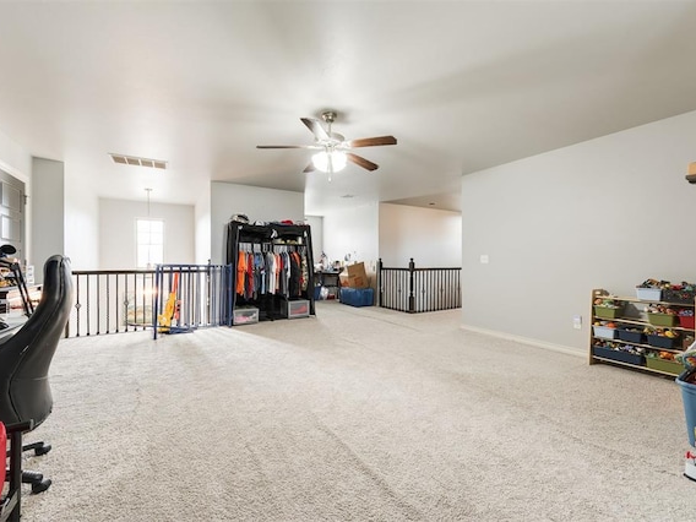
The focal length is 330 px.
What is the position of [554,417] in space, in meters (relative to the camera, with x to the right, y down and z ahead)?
(1.50, 1.13, 2.39)

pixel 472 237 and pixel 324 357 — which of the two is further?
pixel 472 237

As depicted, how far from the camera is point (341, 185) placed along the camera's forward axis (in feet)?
21.1

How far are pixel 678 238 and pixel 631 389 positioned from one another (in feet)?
5.19

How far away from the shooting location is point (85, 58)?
2.42m

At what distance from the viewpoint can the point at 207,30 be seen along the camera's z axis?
2.13 m

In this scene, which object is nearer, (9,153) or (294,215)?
(9,153)

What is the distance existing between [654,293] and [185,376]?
459cm

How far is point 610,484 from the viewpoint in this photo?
168 centimetres

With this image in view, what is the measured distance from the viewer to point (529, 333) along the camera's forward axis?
14.8 feet

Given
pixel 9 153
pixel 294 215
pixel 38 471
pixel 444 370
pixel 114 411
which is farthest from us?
pixel 294 215

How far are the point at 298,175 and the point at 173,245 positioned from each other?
5556 mm

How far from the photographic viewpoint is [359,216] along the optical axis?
352 inches

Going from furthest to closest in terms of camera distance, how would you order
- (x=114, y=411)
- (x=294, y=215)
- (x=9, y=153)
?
(x=294, y=215)
(x=9, y=153)
(x=114, y=411)

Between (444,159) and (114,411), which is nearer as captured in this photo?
(114,411)

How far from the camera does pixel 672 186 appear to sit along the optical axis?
128 inches

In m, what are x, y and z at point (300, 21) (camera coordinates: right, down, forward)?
(-0.29, -1.47, 2.04)

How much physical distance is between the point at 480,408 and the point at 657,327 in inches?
85.0

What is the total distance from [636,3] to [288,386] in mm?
3556

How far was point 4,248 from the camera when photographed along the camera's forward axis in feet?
9.59

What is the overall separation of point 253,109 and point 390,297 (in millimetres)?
5703

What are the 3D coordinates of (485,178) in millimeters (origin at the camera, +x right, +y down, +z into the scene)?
(2155, -1290, 5141)

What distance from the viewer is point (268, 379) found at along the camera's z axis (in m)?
3.18
